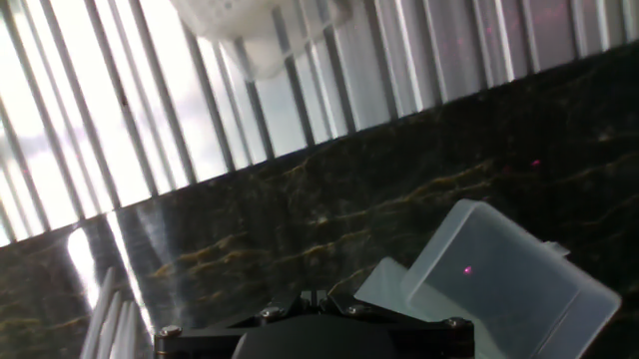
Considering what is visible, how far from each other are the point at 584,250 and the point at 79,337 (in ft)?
1.651

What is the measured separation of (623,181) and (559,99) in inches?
3.72

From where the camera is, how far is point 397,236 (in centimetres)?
42.4

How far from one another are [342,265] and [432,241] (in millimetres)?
88

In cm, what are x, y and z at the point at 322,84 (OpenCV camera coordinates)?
(0.0, -8.1, 40.0)

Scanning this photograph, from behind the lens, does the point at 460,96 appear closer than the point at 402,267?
Yes

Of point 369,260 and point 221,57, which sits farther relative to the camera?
point 369,260

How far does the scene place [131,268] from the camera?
450 mm

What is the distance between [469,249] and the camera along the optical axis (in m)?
0.417

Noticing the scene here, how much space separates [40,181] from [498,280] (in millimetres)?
446

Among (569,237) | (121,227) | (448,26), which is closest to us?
(448,26)

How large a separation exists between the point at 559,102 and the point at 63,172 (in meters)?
0.458

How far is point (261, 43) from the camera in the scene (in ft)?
1.301

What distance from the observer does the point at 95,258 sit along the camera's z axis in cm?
45.0

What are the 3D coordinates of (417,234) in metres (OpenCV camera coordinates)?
(0.089, 0.056, 0.422)

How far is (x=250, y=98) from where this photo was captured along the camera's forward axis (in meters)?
0.408

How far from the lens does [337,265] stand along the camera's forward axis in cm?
43.4

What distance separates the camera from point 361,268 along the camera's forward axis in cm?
43.3

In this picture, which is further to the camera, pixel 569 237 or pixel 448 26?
pixel 569 237

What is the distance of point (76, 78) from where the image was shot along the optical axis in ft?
1.366

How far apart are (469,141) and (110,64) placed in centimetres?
33.1

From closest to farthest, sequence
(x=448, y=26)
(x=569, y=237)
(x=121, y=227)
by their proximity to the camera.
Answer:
(x=448, y=26) → (x=569, y=237) → (x=121, y=227)

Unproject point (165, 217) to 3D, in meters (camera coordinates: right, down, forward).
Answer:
(-0.152, 0.041, 0.437)
